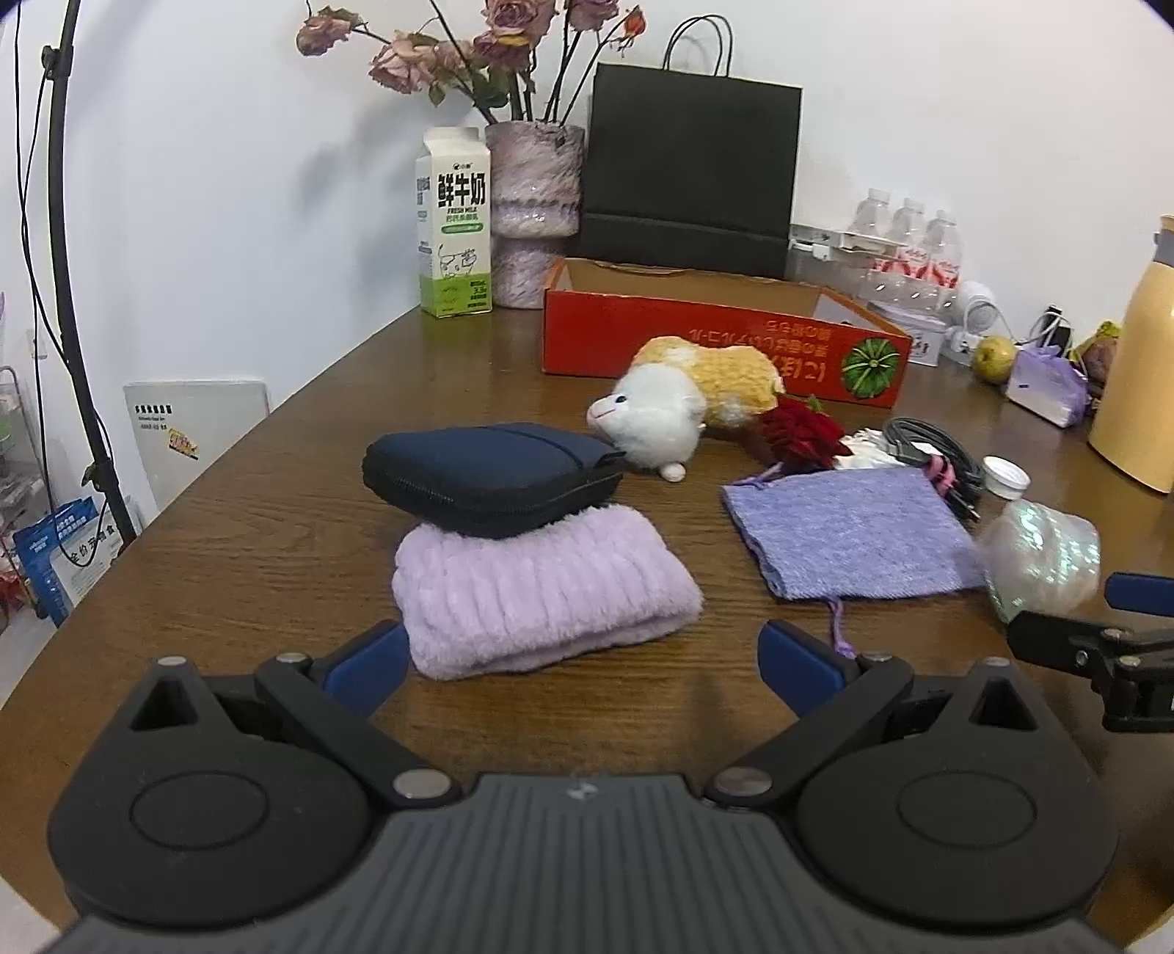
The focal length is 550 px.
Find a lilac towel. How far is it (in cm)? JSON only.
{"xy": [588, 581], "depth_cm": 17.8}
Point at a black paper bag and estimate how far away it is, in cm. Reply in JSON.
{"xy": [690, 160], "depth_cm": 55.5}
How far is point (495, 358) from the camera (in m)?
0.482
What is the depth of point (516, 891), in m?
0.042
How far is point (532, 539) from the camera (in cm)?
18.9
